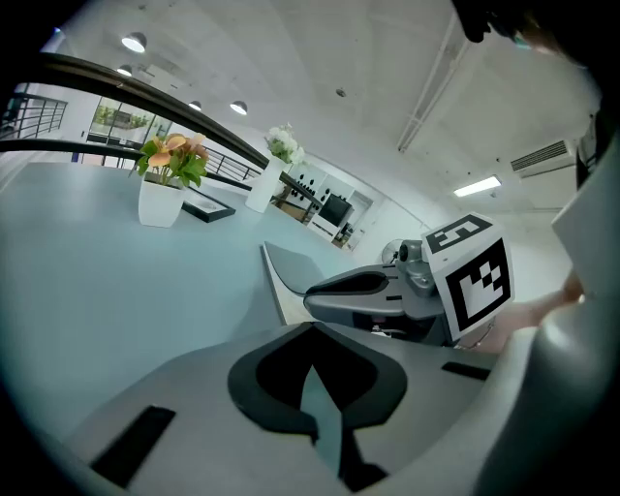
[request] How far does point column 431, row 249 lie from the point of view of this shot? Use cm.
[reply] 9.8 cm.
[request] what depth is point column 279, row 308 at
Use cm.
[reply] About 18.8 cm from the camera.
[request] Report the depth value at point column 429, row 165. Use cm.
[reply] About 282.3 cm.
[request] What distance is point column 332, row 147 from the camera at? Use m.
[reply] Roughly 3.436 m.
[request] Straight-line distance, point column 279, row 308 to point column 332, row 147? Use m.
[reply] Somewhere around 4.354 m.
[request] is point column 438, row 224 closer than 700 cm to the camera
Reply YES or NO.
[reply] YES
